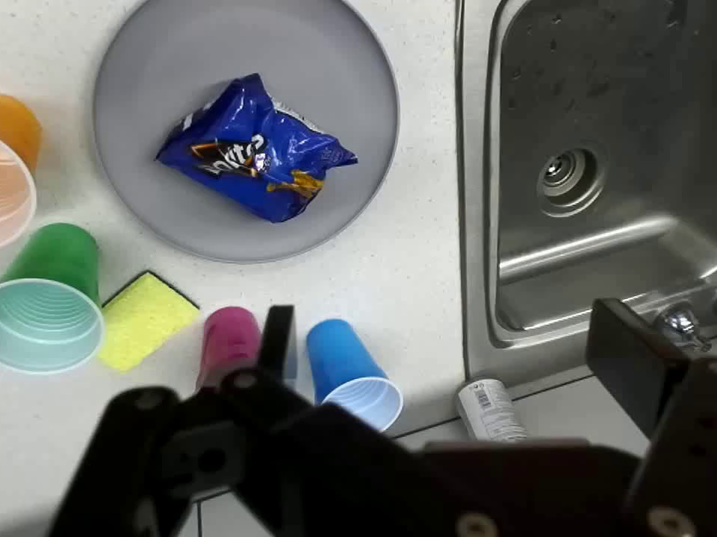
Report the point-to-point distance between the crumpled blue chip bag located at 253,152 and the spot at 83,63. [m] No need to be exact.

0.15 m.

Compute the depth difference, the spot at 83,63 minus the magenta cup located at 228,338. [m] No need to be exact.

-0.11 m.

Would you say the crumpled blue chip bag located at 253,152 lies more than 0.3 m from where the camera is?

Yes.

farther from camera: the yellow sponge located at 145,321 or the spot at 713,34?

The spot at 713,34.

